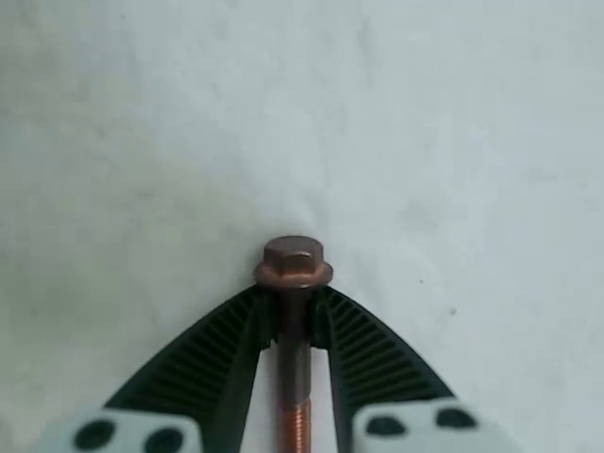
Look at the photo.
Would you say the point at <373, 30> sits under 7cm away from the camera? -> No
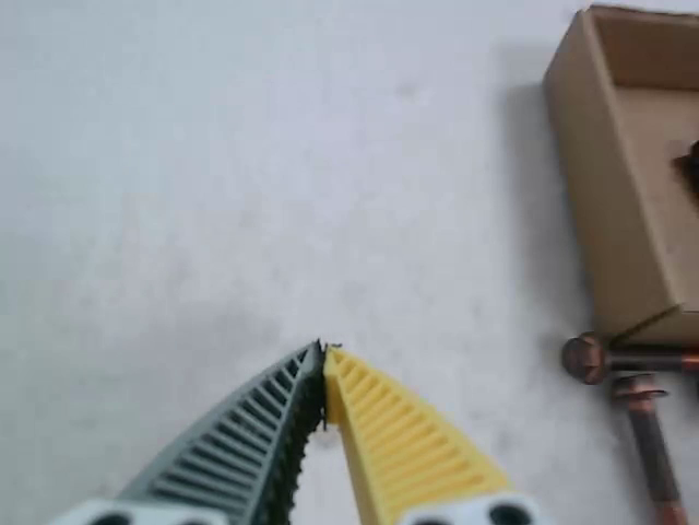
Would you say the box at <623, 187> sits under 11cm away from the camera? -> No
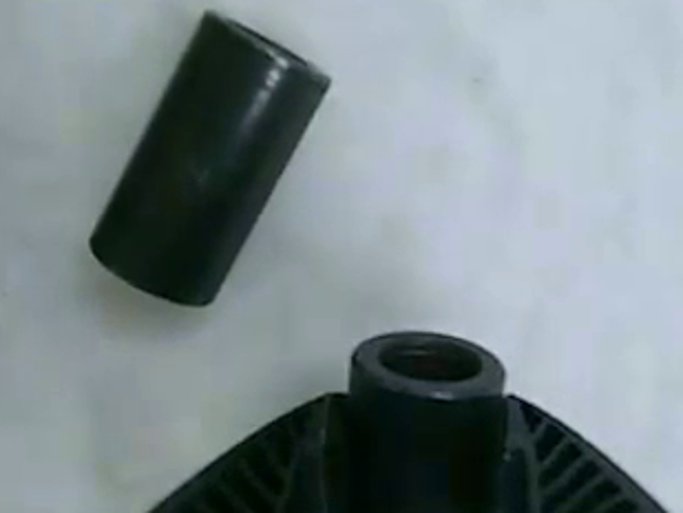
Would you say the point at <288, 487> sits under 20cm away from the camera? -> Yes
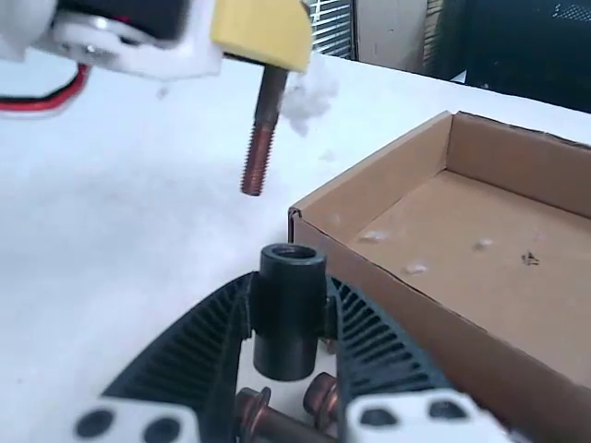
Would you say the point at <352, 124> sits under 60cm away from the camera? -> Yes
